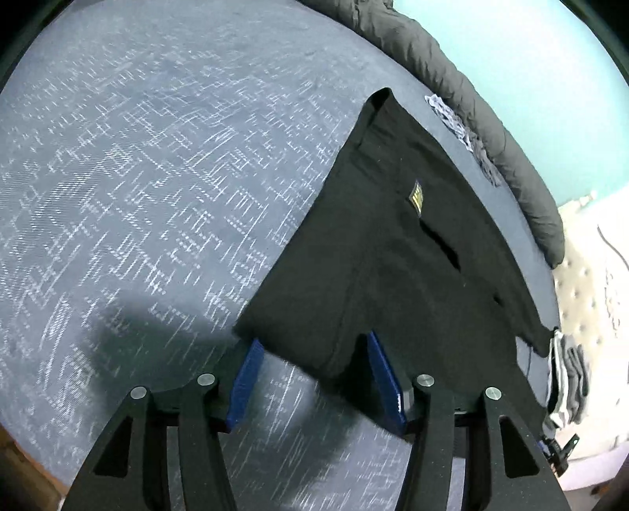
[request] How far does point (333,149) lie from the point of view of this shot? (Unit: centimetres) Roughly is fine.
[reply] The depth is 21 centimetres.
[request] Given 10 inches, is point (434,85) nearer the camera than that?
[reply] No.
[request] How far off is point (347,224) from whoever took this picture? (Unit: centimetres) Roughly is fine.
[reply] It's about 17 centimetres away.
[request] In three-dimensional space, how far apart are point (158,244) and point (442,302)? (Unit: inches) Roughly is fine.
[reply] That's roughly 9 inches.
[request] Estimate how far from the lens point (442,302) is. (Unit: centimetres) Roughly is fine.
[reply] Approximately 21 centimetres.
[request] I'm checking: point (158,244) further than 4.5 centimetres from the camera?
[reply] Yes.
